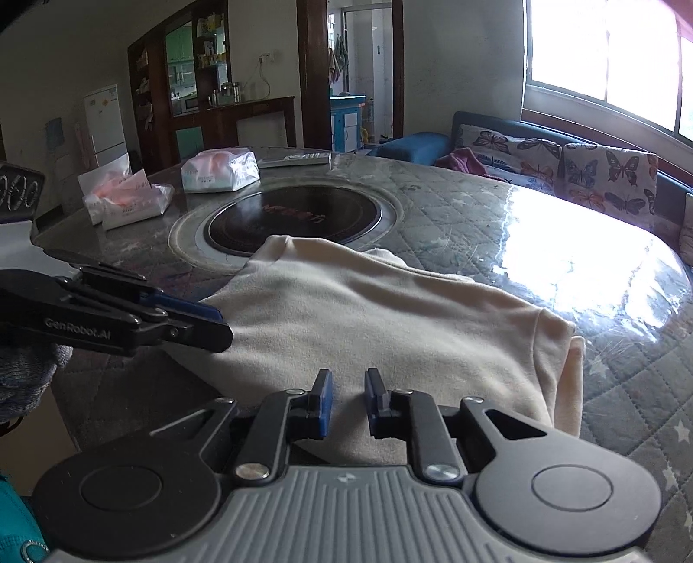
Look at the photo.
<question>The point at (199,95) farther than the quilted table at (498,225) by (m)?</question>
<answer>~2.28 m.</answer>
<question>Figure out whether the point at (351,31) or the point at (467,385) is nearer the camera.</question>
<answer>The point at (467,385).</answer>
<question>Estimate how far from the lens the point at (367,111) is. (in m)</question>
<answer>~3.71 m.</answer>
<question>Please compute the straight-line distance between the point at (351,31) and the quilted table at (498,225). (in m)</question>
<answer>~4.39 m.</answer>
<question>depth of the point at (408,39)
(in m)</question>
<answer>~1.53 m.</answer>
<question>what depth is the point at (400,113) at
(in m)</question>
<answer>~1.89 m.</answer>
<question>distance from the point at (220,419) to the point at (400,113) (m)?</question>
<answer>~2.26 m.</answer>
